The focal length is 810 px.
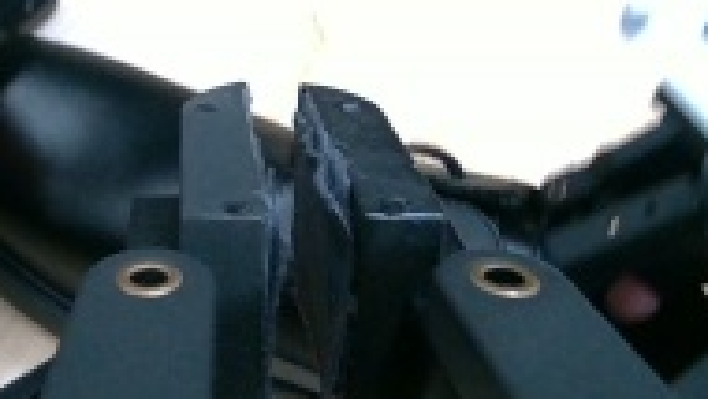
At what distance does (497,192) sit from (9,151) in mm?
140

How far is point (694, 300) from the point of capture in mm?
235

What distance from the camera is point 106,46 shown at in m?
0.316

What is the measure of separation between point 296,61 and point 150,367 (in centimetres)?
31.0

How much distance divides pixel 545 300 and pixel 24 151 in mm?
189

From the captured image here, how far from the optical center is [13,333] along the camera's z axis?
0.814 feet

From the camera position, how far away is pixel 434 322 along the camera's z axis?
0.077 metres

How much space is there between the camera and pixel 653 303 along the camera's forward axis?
0.761ft

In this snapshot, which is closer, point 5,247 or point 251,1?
point 5,247

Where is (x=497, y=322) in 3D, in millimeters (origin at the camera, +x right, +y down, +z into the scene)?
(11, 10, 71)

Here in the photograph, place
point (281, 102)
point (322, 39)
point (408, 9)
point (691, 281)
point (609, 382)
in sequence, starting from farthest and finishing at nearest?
1. point (408, 9)
2. point (322, 39)
3. point (281, 102)
4. point (691, 281)
5. point (609, 382)

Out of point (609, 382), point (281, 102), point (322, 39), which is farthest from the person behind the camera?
point (322, 39)

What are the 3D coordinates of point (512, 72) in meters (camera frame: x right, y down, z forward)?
(0.078, -0.065, 0.430)

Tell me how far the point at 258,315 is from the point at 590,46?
42.5cm

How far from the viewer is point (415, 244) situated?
8.2 cm

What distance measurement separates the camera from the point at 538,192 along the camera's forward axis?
244mm

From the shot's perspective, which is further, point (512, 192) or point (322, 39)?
point (322, 39)

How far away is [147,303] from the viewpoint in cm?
6.8

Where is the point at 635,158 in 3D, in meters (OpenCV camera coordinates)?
(0.072, -0.011, 0.231)

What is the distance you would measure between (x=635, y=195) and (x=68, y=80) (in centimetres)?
16.3

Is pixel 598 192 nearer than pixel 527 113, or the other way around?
pixel 598 192

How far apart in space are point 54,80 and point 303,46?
0.153 meters

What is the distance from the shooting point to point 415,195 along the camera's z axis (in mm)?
86
